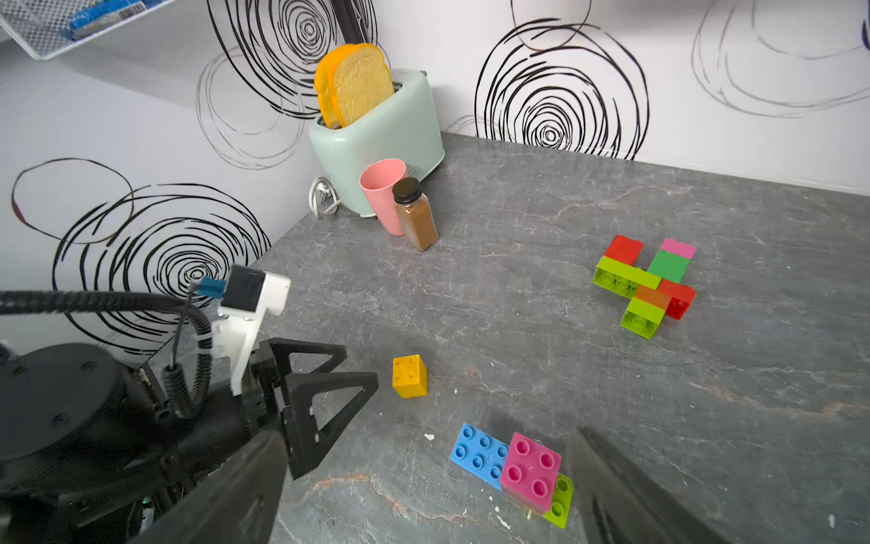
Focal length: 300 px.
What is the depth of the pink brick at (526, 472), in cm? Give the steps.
Physical size: about 3.3 cm
Edges: (504, 465), (555, 481)
Apparent size = sqrt((555 - 504)^2 + (481 - 465)^2) = 53 px
Depth = focal length * physical size / apparent size = 300 * 3.3 / 53 = 18.7 cm
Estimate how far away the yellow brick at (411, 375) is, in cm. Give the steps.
Physical size: about 3.8 cm
Edges: (393, 378), (426, 374)
Apparent size = sqrt((426 - 393)^2 + (378 - 374)^2) = 33 px
Depth = focal length * physical size / apparent size = 300 * 3.8 / 33 = 34.5 cm
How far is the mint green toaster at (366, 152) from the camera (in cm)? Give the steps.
Physical size: about 22.2 cm
Edges: (329, 177), (434, 109)
Apparent size = sqrt((434 - 329)^2 + (177 - 109)^2) = 125 px
Depth = focal length * physical size / apparent size = 300 * 22.2 / 125 = 53.3 cm
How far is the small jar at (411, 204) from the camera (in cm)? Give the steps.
Physical size: about 11.2 cm
Edges: (404, 178), (424, 250)
Apparent size = sqrt((424 - 404)^2 + (250 - 178)^2) = 75 px
Depth = focal length * physical size / apparent size = 300 * 11.2 / 75 = 44.8 cm
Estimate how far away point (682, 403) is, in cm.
29.7
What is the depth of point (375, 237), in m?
0.555
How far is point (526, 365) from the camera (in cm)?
35.4
